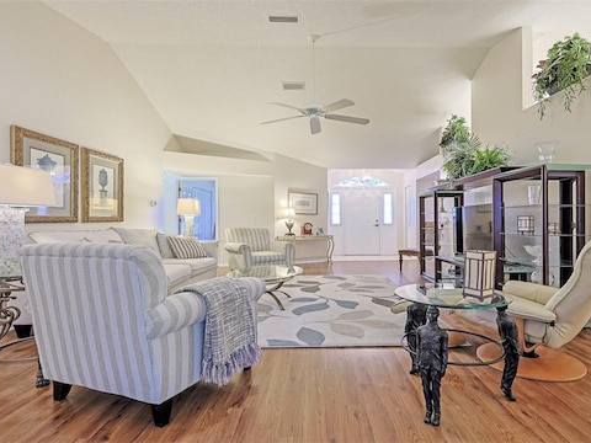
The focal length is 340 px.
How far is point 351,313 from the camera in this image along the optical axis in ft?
11.7

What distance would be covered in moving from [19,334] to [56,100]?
2496mm

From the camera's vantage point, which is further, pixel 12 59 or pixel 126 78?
pixel 126 78

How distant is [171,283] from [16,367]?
1.37 meters

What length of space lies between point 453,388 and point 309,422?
35.8 inches

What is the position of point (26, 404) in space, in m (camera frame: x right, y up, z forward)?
(-1.47, -1.01, 2.02)

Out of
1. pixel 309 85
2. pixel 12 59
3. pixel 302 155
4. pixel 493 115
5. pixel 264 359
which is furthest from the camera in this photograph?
pixel 302 155

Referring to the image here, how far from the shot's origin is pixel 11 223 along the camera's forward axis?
2.69m

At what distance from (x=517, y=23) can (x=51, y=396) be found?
212 inches

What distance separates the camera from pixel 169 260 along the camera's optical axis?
182 inches

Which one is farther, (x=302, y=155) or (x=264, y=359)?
(x=302, y=155)

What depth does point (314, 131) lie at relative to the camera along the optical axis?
15.1 feet

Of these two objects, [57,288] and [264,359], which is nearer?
[57,288]

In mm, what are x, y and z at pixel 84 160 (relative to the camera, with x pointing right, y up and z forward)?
(-2631, 769, 4527)

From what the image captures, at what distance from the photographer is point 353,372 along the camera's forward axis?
2.23 m

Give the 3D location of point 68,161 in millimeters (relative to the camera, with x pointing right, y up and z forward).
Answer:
(-2653, 706, 4258)

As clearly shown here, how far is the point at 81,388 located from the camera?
2189mm

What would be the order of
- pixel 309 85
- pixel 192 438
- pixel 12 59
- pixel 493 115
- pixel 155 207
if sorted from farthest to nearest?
pixel 155 207, pixel 309 85, pixel 493 115, pixel 12 59, pixel 192 438

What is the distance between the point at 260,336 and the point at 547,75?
12.0 ft

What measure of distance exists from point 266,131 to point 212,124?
104 centimetres

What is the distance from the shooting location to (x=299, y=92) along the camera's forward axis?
548cm

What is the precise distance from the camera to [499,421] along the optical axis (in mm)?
1600

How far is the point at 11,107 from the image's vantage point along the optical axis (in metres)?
3.47
